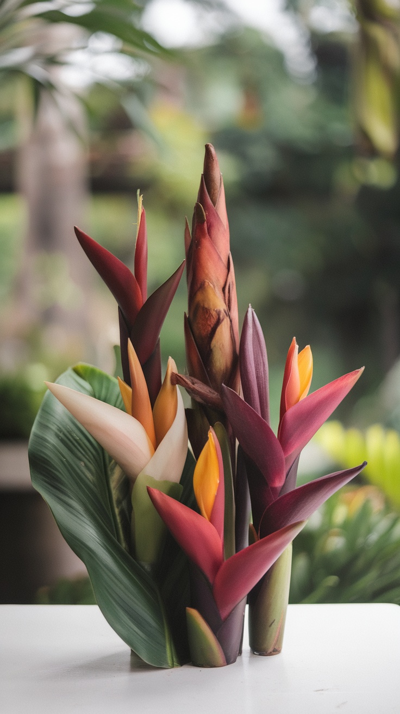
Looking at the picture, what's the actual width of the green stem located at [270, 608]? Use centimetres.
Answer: 3.3
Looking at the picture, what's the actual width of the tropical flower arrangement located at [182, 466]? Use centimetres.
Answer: 30.8
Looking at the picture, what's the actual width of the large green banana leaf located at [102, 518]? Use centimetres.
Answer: 12.8
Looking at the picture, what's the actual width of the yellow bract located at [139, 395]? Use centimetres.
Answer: 2.3
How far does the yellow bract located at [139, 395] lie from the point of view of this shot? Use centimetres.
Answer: 85.1
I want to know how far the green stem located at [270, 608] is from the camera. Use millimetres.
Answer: 854
